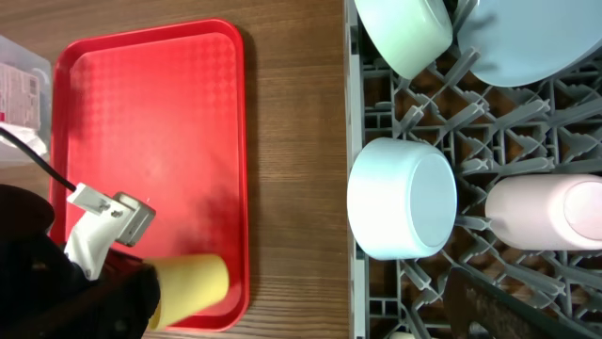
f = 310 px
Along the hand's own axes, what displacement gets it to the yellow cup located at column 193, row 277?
left by 0.111 meters, then down by 0.165 meters, then forward by 0.170 meters
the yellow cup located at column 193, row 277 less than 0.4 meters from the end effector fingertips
yes
